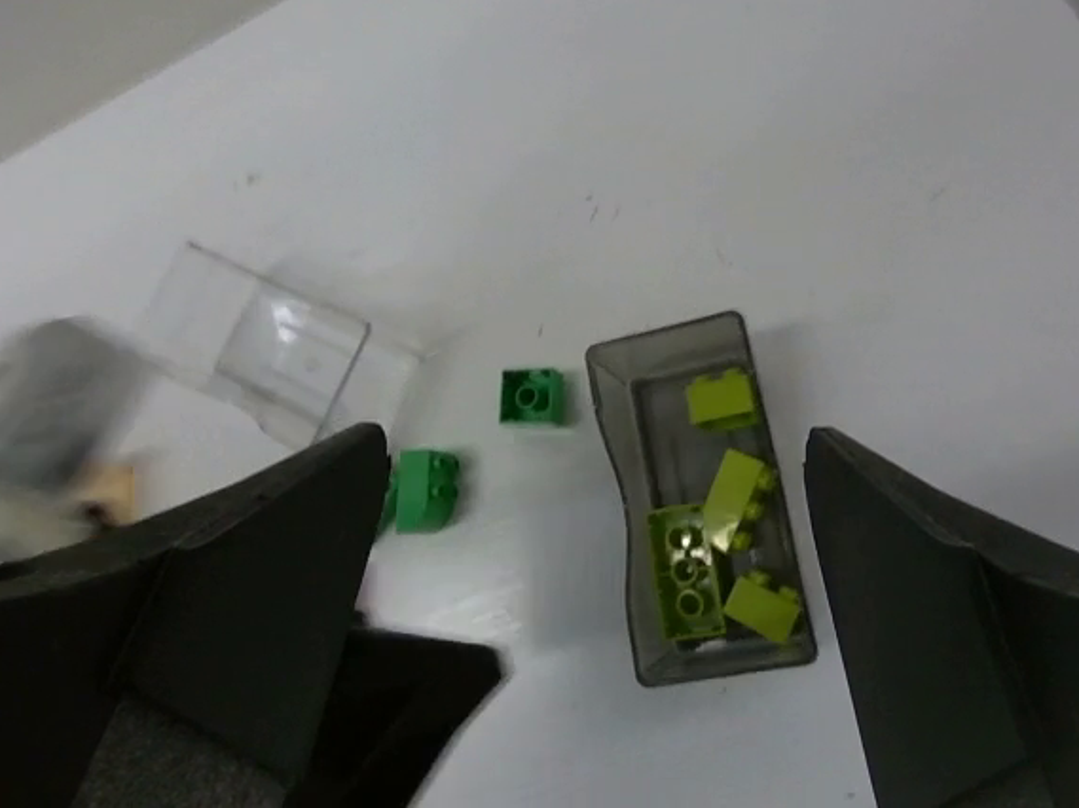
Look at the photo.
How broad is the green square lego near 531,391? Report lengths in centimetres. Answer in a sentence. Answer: To fit around the green square lego near 531,391, the fingers should spread 4 cm.
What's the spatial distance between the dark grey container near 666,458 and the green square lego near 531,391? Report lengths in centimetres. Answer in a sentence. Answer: As the crow flies, the dark grey container near 666,458 to the green square lego near 531,391 is 9 cm.
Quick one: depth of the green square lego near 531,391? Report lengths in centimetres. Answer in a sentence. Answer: Along the camera's viewing axis, the green square lego near 531,391 is 43 cm out.
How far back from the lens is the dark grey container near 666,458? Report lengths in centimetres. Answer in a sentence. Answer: Measured from the camera, the dark grey container near 666,458 is 41 cm away.
